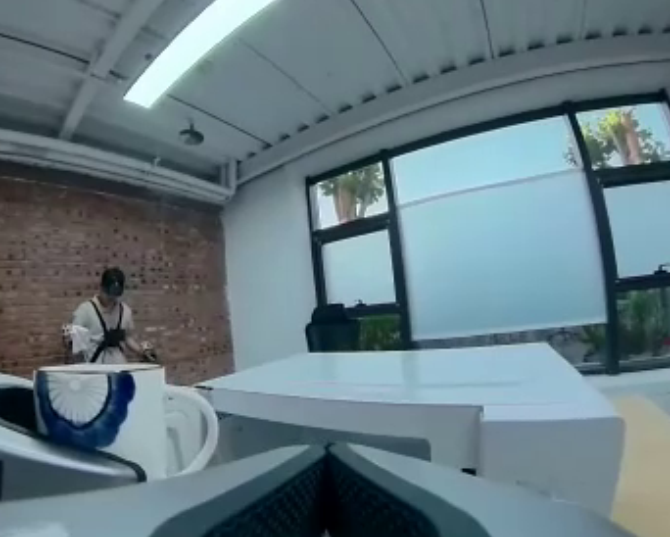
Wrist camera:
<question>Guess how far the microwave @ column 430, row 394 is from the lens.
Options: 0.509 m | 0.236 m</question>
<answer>0.236 m</answer>
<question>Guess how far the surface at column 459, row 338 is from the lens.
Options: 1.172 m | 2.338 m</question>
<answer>2.338 m</answer>
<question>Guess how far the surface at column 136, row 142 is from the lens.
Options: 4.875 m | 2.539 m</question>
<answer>2.539 m</answer>
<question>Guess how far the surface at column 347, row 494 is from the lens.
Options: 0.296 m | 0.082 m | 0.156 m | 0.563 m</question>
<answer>0.082 m</answer>
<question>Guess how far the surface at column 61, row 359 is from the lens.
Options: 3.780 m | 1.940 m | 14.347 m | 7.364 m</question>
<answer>1.940 m</answer>
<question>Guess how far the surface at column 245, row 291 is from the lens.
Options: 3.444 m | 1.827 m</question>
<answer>3.444 m</answer>
